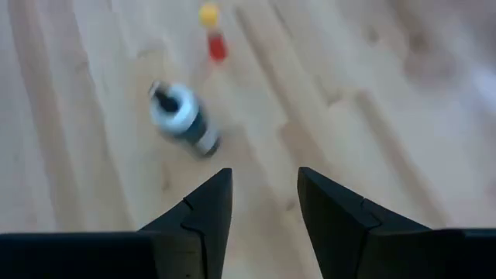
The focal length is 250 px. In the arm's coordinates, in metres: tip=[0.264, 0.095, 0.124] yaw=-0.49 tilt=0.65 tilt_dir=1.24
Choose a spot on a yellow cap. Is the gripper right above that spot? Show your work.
Yellow cap: pixel (211, 15)
Where the gripper would land: (275, 196)
Offset right in the image ~ -0.049 m
Offset up in the image ~ 0.149 m
Image right, in the arm's axes = (cos(yaw), sin(yaw)) = (cos(-0.49), sin(-0.49)) = (0.882, -0.471)
Image up, in the arm's axes = (-sin(yaw), cos(yaw)) = (0.471, 0.882)
Move = offset right * image right + offset up * image up = -0.049 * (0.882, -0.471) + 0.149 * (0.471, 0.882) = (0.027, 0.154) m
New position = tip + move = (0.264, 0.095) + (0.027, 0.154) = (0.291, 0.249) m
Distance to move = sqrt(0.027**2 + 0.154**2) = 0.156 m
Lined up (within 0.02 m)? 0.156 >= 0.02, so no
